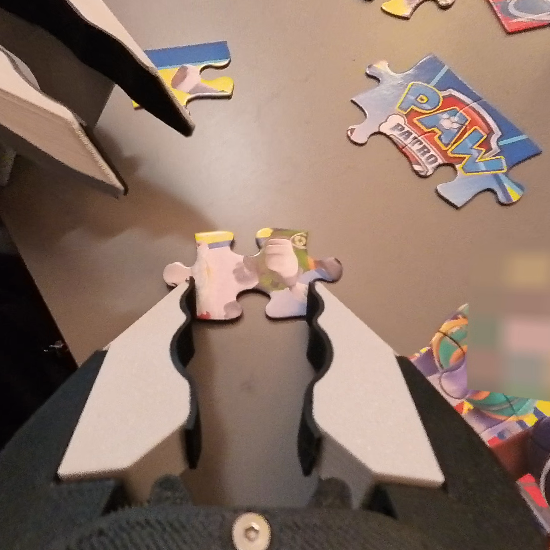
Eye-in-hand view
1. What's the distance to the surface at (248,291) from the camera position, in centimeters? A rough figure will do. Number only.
16
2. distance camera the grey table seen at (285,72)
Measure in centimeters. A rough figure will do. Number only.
21
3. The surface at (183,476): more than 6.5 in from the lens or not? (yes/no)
No
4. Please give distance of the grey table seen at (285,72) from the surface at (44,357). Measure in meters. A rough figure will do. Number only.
0.24
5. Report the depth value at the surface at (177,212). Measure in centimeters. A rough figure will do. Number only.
17
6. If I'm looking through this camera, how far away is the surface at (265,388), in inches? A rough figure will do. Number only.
6
